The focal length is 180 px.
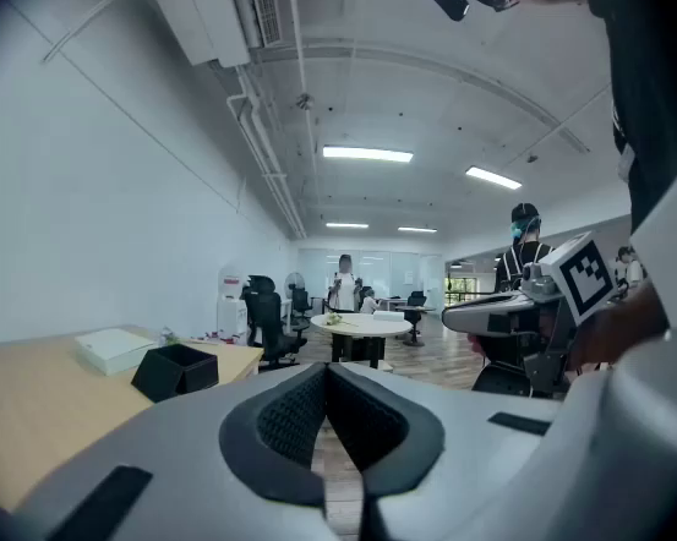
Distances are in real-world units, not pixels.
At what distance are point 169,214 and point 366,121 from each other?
2.974m

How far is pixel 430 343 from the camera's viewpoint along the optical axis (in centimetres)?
329.9

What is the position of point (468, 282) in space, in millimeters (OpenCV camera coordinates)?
(4008, 355, 5098)

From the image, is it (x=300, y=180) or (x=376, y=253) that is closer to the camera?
(x=300, y=180)

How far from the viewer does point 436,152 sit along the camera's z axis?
2973mm

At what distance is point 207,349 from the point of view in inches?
27.21

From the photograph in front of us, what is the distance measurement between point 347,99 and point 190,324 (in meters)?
3.445

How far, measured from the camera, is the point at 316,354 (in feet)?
8.572

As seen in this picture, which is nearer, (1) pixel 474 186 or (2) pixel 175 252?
(2) pixel 175 252

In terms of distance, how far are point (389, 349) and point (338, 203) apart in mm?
4260

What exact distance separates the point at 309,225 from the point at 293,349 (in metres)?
4.581

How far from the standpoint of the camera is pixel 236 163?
2257mm

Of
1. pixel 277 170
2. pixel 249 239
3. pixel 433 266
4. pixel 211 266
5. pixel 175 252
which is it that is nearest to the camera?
pixel 175 252

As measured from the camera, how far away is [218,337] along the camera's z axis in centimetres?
168.3

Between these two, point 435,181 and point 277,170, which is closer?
point 277,170

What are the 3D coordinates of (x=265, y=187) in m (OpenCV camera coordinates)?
(-1.517, -1.740, 3.482)

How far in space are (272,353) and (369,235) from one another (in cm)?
469.6

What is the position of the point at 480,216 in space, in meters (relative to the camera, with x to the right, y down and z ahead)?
(4.001, -1.519, 4.415)

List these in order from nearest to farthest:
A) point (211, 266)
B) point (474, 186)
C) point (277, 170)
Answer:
point (211, 266), point (277, 170), point (474, 186)

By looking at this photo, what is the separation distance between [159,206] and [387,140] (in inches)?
134.87

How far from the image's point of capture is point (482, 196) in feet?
13.508

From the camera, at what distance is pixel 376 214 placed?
5.673 metres

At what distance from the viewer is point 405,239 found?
5.523m
